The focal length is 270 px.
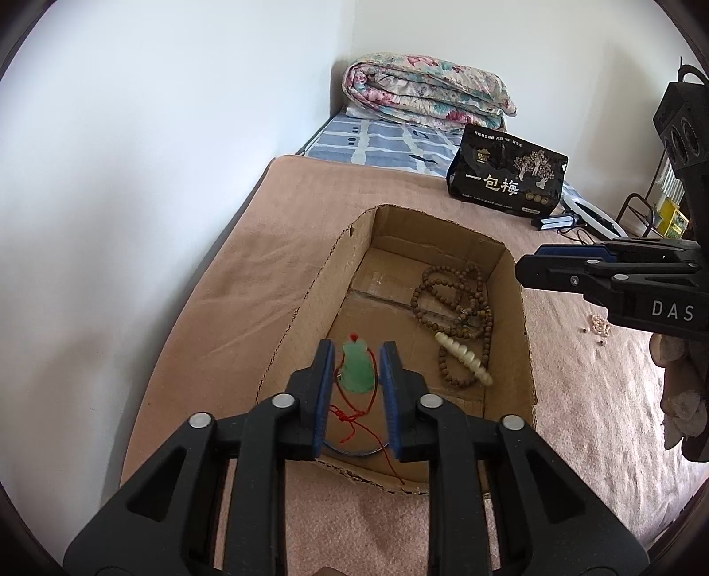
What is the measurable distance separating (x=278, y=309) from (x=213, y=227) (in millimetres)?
163

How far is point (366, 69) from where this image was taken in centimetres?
80.9

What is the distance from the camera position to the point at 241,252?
31.2 cm

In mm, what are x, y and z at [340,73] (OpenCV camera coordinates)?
(-69, -923, 972)

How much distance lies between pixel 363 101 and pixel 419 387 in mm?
1102

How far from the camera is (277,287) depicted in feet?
0.920

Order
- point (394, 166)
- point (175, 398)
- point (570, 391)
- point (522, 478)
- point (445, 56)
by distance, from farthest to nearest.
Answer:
1. point (445, 56)
2. point (394, 166)
3. point (570, 391)
4. point (175, 398)
5. point (522, 478)

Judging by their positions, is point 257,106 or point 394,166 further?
point 394,166

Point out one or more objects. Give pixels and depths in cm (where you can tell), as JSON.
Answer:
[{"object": "folded floral quilt", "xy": [426, 93], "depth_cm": 88.1}, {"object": "cream bead bracelet", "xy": [463, 358]}, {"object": "red cord", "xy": [355, 417]}, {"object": "brown bead necklace", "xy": [457, 301]}, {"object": "black snack bag", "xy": [505, 182], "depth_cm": 42.8}, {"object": "green jade pendant", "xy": [357, 366], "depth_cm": 11.2}]

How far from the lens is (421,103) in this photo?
908 mm

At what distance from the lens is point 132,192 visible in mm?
167

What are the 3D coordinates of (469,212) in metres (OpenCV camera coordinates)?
(0.203, -0.119, 0.446)

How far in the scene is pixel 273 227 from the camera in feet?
1.164

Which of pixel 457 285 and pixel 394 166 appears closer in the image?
pixel 457 285

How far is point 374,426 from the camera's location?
0.184 meters

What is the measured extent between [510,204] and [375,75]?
775mm

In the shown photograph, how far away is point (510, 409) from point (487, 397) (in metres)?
0.039

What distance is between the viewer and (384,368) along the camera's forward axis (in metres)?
0.098
